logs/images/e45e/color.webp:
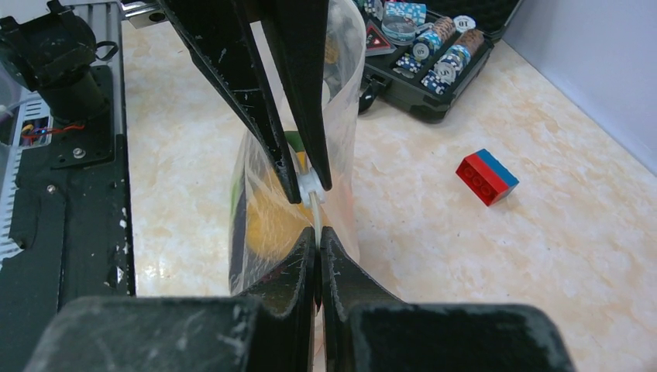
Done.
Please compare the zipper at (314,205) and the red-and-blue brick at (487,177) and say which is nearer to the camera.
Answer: the zipper
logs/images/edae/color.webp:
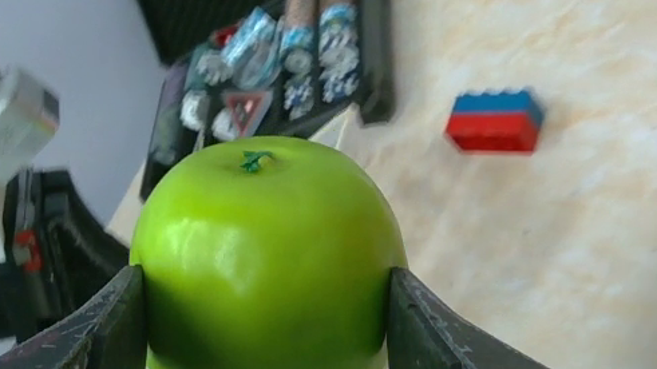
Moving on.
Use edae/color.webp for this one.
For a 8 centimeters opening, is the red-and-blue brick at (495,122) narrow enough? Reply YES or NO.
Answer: YES
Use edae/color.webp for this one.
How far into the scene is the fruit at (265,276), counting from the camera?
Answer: approximately 12.4 centimeters
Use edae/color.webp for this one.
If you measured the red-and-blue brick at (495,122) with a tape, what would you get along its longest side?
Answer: approximately 7.1 centimeters
